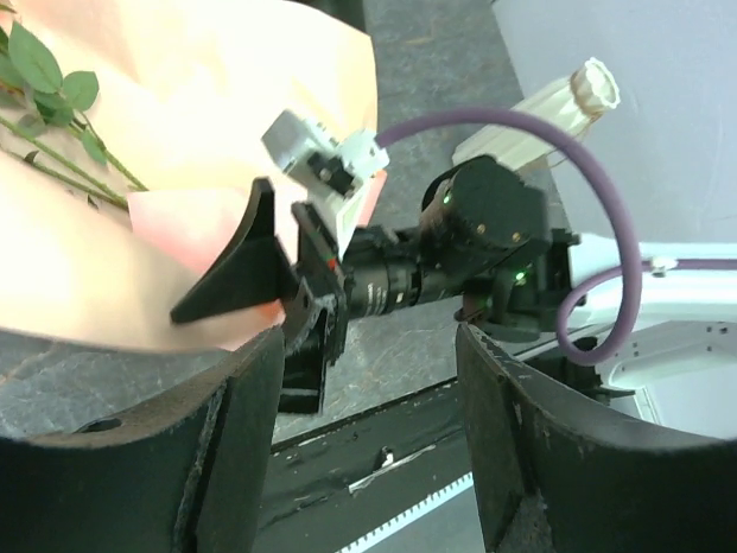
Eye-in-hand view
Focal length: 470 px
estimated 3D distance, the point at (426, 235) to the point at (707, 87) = 72 cm
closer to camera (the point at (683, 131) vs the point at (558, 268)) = The point at (558, 268)
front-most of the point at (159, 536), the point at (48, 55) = The point at (159, 536)
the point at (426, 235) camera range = 29 cm
